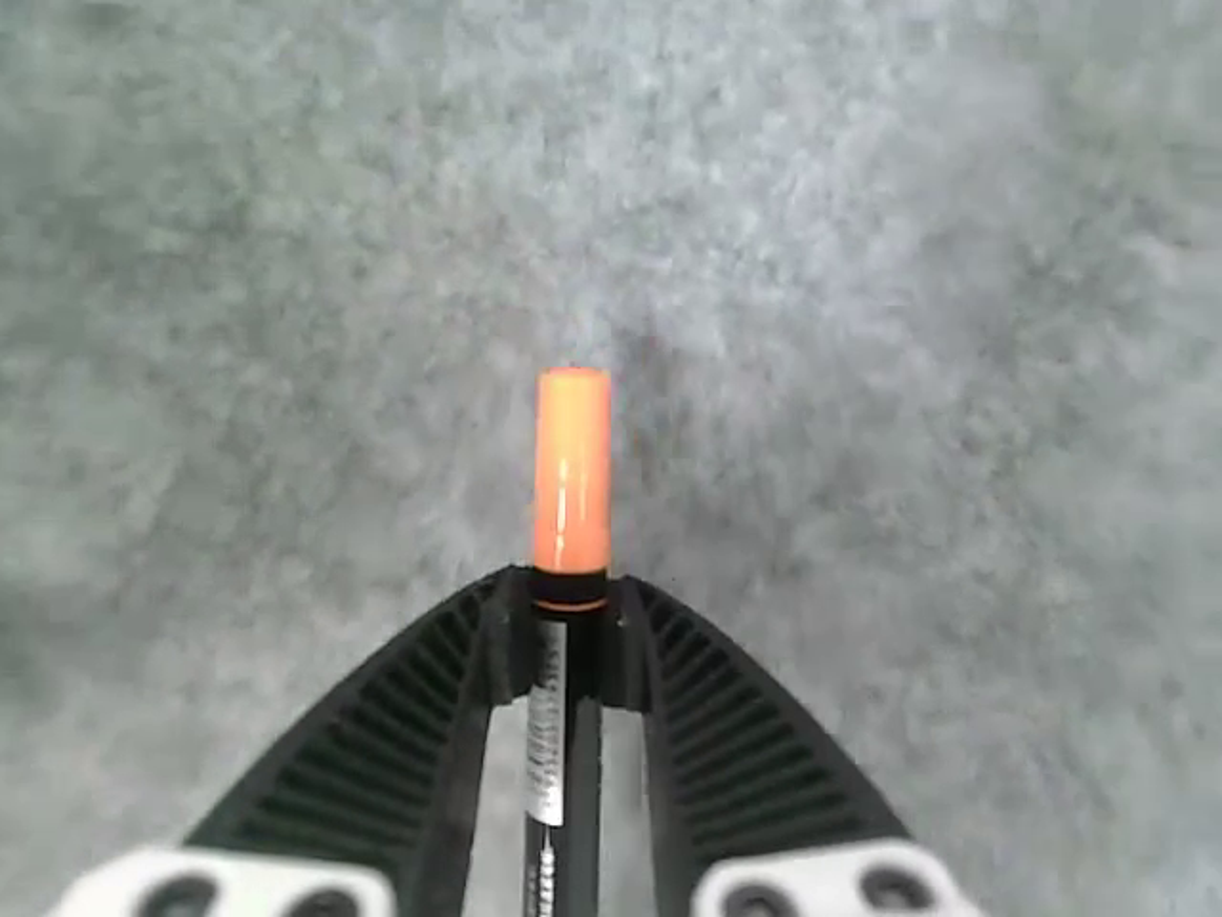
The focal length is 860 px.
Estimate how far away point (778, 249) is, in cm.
13.4
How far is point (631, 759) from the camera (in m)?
0.150
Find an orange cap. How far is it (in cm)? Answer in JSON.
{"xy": [571, 469], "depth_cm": 11.2}
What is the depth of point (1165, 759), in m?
0.164
